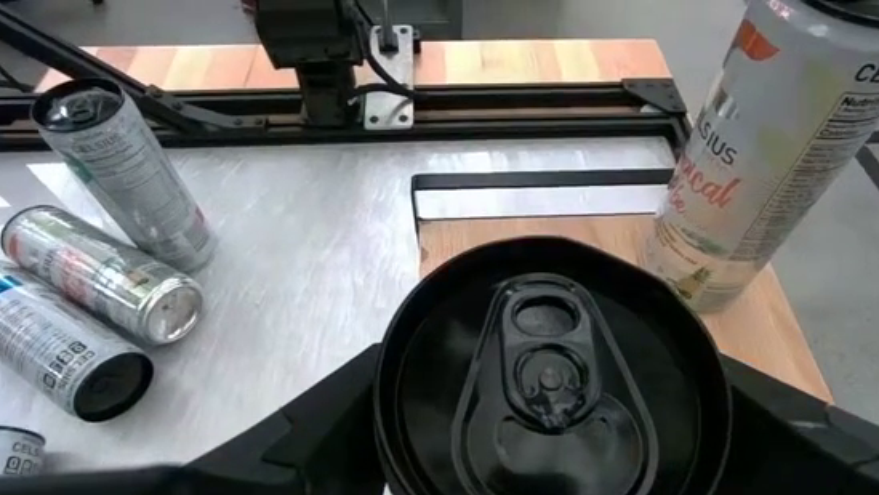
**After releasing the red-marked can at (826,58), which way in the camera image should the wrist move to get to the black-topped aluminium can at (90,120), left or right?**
Left.

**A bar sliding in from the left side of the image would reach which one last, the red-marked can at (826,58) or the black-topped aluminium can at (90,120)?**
The red-marked can.

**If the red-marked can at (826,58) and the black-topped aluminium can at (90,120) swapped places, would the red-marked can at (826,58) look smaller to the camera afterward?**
Yes.

